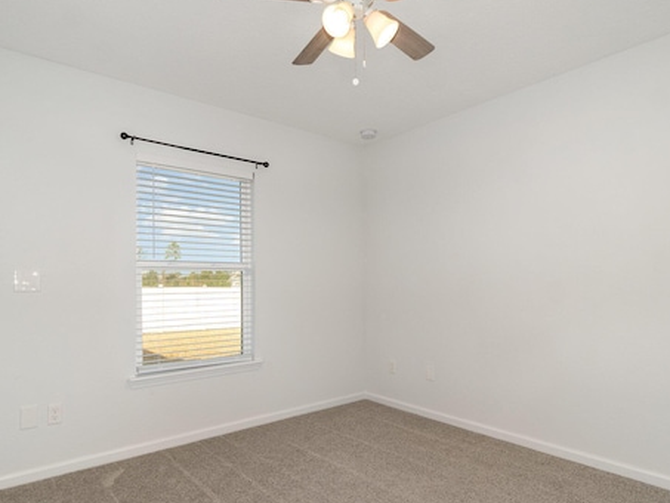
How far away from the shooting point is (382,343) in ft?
14.2

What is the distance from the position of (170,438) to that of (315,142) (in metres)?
2.80

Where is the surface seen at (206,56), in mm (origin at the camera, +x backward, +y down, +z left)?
(-2794, -1206, 803)

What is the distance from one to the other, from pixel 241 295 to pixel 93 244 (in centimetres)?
120

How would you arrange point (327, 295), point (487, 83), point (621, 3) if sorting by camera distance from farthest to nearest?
point (327, 295), point (487, 83), point (621, 3)

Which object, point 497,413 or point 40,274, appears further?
point 497,413

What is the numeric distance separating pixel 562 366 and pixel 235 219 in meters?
2.68

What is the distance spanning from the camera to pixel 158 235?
10.6ft

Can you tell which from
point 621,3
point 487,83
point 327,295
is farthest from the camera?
point 327,295

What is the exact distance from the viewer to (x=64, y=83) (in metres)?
2.87

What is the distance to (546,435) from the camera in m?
3.04

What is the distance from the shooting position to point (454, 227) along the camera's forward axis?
373 cm

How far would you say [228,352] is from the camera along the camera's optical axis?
358cm

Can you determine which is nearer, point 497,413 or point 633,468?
point 633,468

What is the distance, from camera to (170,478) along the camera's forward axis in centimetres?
262

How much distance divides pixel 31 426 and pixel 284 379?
1861 millimetres

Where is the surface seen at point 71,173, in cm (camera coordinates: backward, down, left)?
(-286, -50, 170)

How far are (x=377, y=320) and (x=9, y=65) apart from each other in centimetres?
344

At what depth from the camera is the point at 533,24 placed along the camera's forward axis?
250cm

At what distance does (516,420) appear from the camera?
321 centimetres

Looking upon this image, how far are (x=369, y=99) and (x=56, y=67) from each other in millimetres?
2120

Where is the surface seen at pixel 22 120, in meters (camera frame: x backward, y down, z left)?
(-2.71, -0.79, 1.90)

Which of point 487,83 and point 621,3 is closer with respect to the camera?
point 621,3
